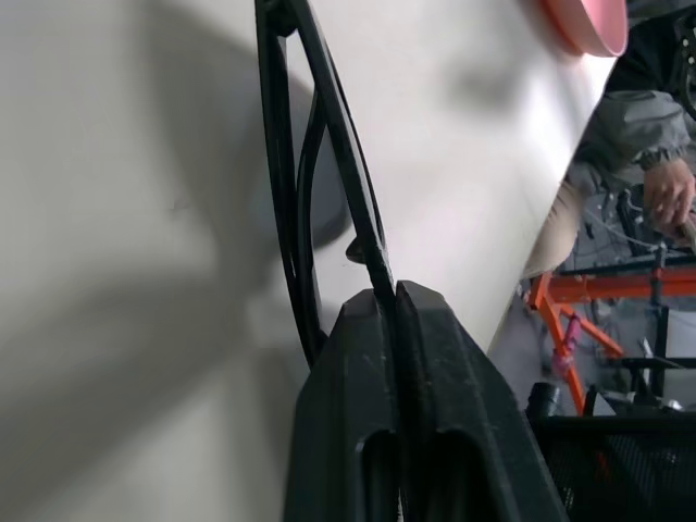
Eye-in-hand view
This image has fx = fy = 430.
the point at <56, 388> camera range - 7.7 cm
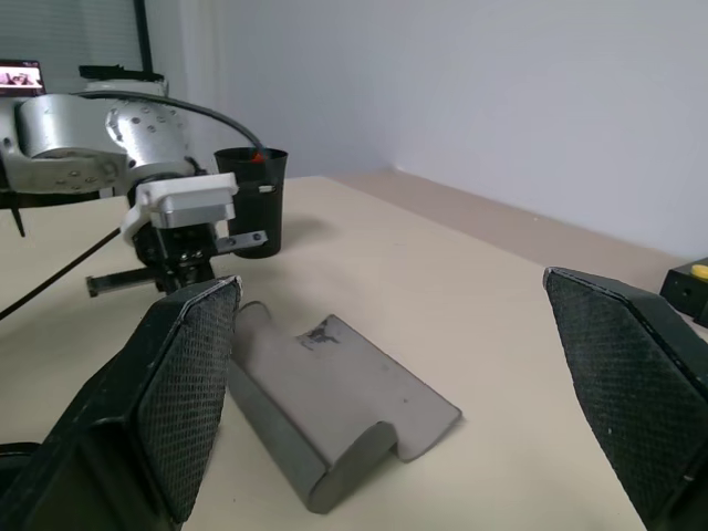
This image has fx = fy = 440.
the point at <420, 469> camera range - 24.5 cm
